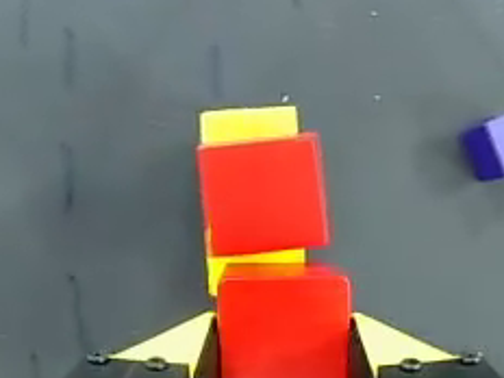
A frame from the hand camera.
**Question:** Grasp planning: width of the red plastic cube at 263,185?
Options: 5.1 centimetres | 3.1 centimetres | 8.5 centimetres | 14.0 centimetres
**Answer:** 3.1 centimetres

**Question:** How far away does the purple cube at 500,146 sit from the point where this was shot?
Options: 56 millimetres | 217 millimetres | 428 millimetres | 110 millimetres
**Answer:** 217 millimetres

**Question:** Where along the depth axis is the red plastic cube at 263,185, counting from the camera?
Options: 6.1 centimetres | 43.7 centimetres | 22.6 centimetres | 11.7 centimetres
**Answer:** 11.7 centimetres

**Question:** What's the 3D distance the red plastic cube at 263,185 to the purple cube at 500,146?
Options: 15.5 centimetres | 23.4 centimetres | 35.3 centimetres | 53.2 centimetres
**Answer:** 15.5 centimetres

